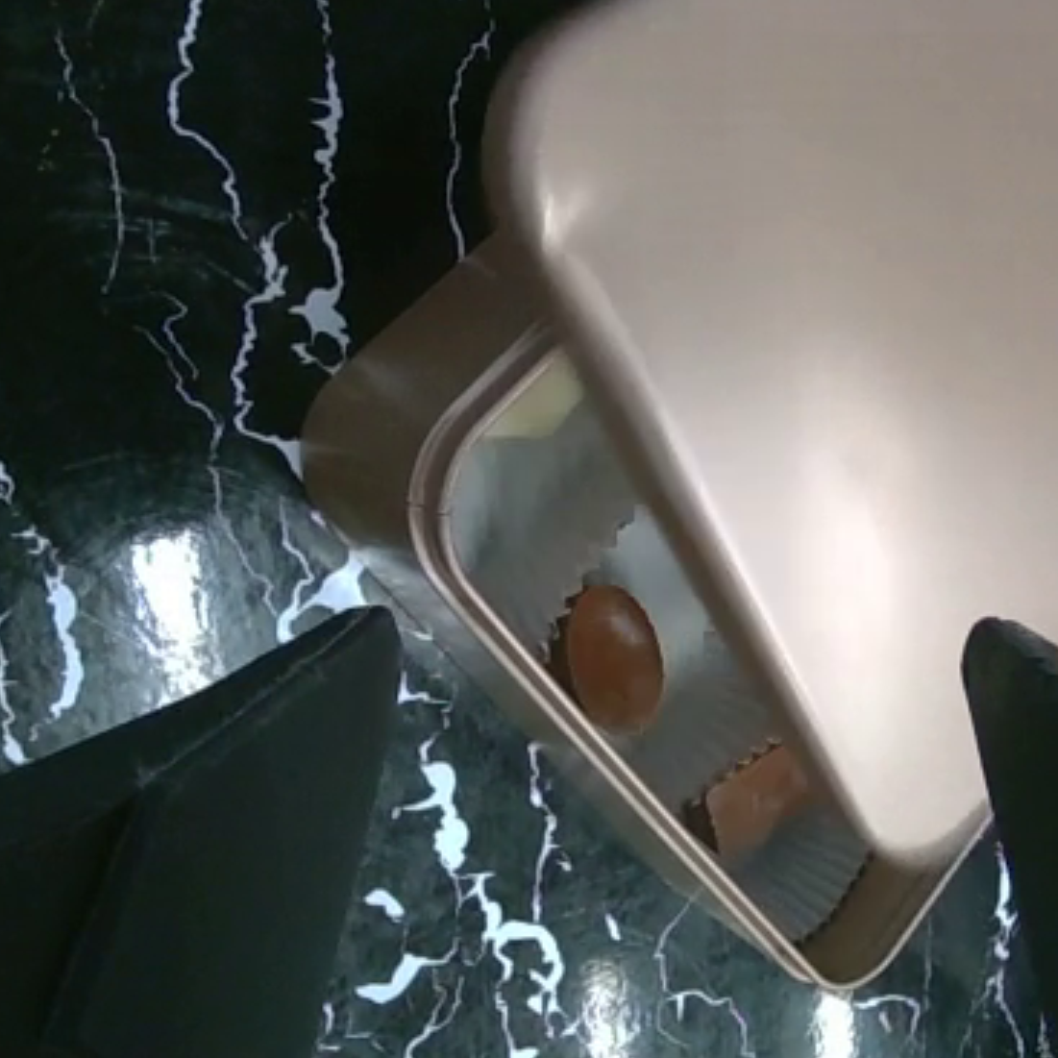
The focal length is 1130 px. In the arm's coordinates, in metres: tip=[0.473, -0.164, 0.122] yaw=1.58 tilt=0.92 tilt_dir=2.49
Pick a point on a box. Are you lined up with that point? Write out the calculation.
Box: at (390, 451)
Spot straight below the gripper: (399, 533)
Offset right in the image ≈ -0.010 m
Offset up in the image ≈ 0.019 m
Image right, in the arm's axes = (cos(yaw), sin(yaw)) = (cos(1.58), sin(1.58)) = (-0.009, 1.000)
Image up, in the arm's axes = (-sin(yaw), cos(yaw)) = (-1.000, -0.009)
Move = offset right × image right + offset up × image up = -0.010 × (-0.009, 1.000) + 0.019 × (-1.000, -0.009) = (-0.019, -0.010) m
Target = tip + move = (0.473, -0.164) + (-0.019, -0.010) = (0.454, -0.174) m
Distance to move = √((-0.019)² + (-0.010)²) = 0.021 m
Lined up (within 0.02 m)? 0.021 ≥ 0.02, so no
